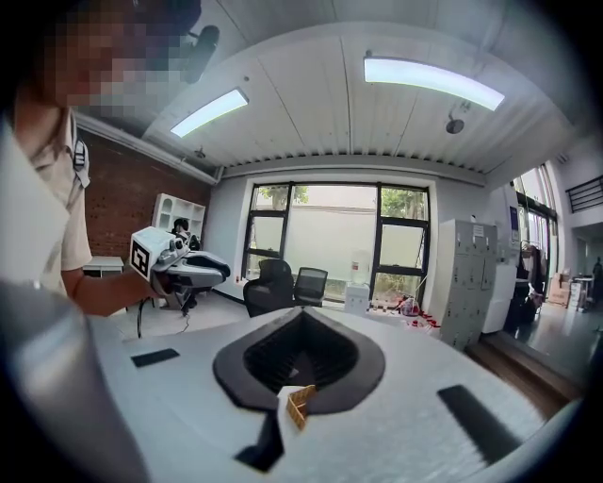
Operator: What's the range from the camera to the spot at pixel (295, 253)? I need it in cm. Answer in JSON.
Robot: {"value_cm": 275.6}
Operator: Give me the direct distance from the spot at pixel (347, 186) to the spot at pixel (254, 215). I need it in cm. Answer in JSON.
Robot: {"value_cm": 207.2}
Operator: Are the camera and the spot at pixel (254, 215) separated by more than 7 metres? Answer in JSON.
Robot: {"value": false}
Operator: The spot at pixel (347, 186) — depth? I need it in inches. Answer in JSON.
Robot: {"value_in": 101.8}
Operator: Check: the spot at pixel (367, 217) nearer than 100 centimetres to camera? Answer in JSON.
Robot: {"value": false}
